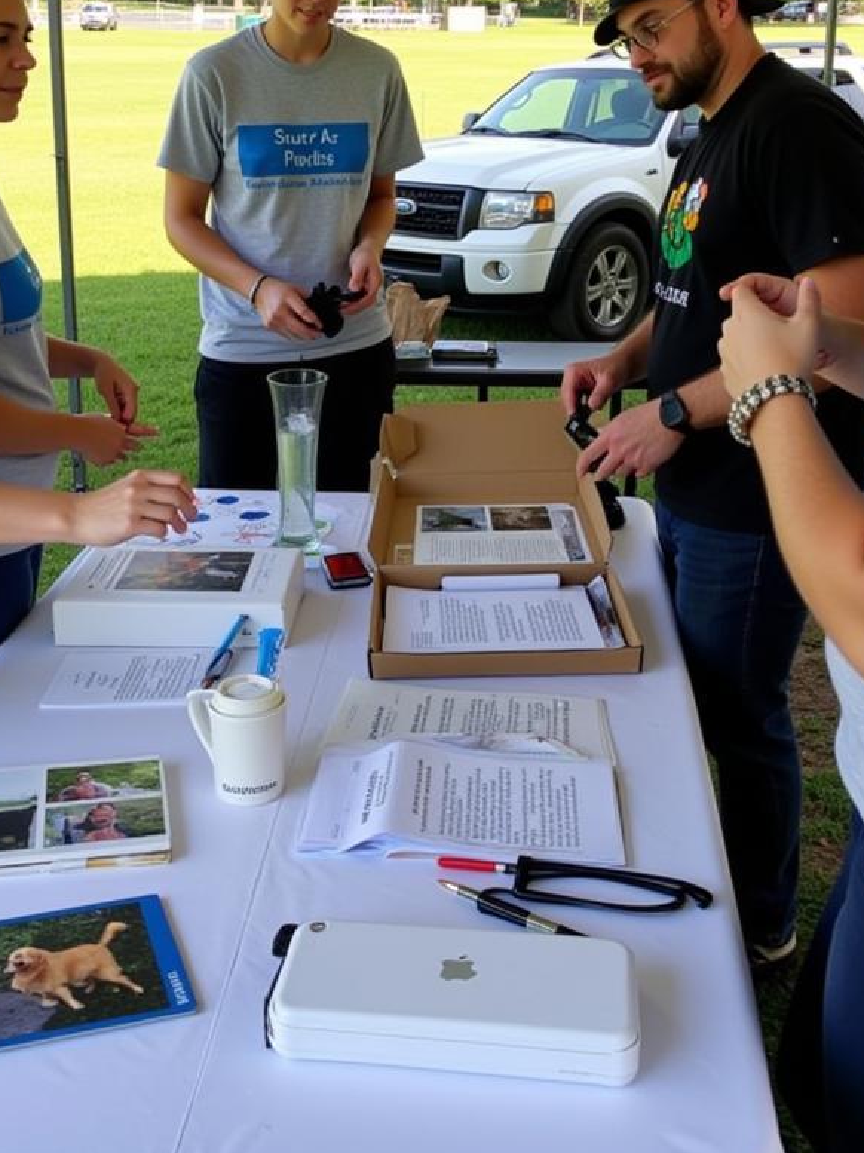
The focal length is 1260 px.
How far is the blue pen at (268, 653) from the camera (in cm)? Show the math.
Edges: (271, 626), (266, 678)
True size across the view ≈ 6.7 cm
Size in pixels = √((271 - 266)² + (678 - 626)²) = 52 px
Depth = focal length × true size / size in pixels = 1260 × 6.7 / 52 = 162.3 cm
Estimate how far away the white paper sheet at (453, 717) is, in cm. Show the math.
Edges: (336, 715), (609, 728)
True size across the view ≈ 31.9 cm
Size in pixels = √((609 - 336)² + (728 - 715)²) = 273 px
Depth = focal length × true size / size in pixels = 1260 × 31.9 / 273 = 147.2 cm
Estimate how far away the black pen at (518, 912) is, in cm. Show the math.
Edges: (436, 880), (583, 936)
True size across the view ≈ 13.8 cm
Size in pixels = √((583 - 436)² + (936 - 880)²) = 157 px
Depth = focal length × true size / size in pixels = 1260 × 13.8 / 157 = 110.8 cm
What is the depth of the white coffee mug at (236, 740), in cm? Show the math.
Edges: (238, 674), (238, 806)
True size across the view ≈ 13.5 cm
Size in pixels = 806 - 674 = 132 px
Depth = focal length × true size / size in pixels = 1260 × 13.5 / 132 = 128.9 cm
